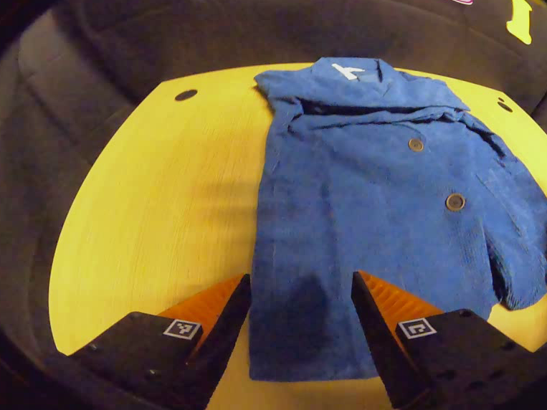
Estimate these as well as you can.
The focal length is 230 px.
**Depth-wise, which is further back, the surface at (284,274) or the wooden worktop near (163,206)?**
Probably the wooden worktop near (163,206).

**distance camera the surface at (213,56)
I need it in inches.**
Looks like 17.1 inches.

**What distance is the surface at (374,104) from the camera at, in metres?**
Estimated at 0.286 metres.

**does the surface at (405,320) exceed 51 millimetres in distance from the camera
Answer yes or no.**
yes

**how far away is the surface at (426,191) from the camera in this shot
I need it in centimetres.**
21.5 centimetres or so.

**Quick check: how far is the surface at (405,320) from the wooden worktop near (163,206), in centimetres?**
roughly 27.7 centimetres

